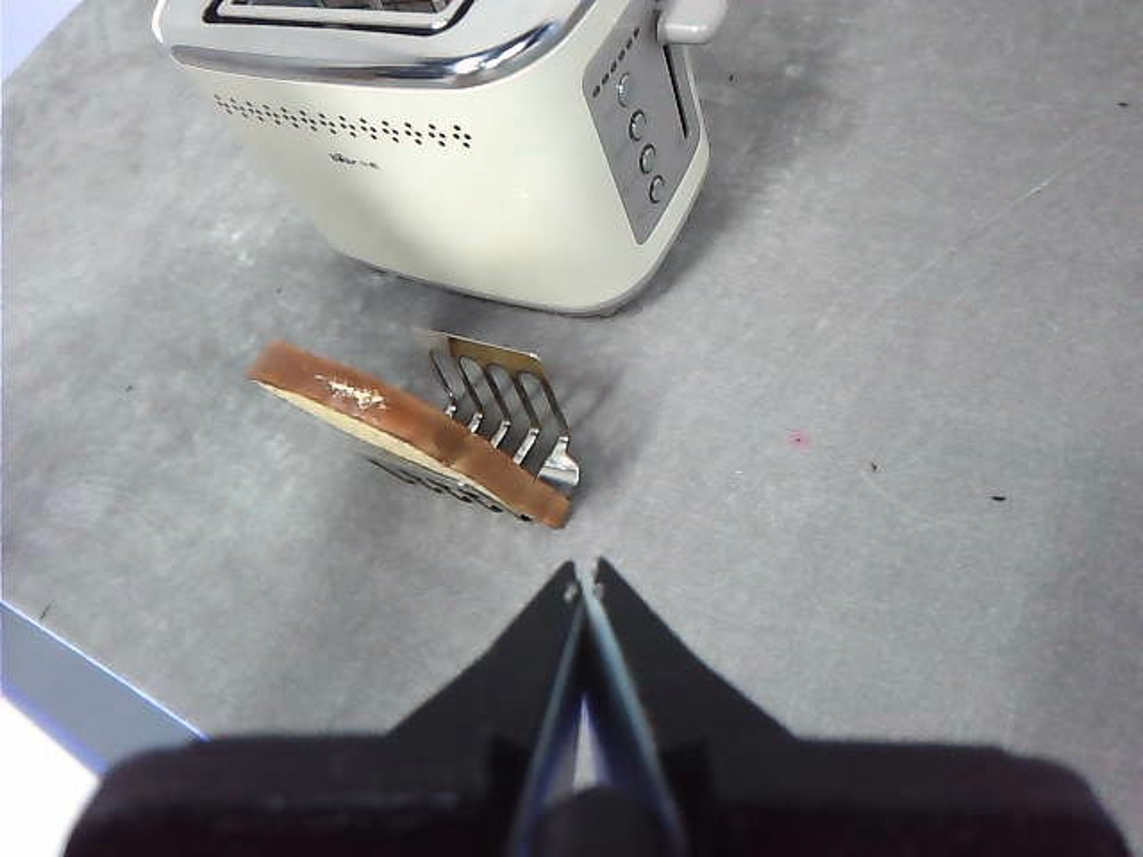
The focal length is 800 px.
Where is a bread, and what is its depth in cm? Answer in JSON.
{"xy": [375, 411], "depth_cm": 30.0}
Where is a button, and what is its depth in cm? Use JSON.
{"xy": [625, 88], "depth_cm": 36.5}
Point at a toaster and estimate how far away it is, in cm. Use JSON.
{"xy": [502, 150], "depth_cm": 35.2}
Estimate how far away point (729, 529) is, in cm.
38.3
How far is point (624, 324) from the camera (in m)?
0.460
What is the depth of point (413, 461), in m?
0.356
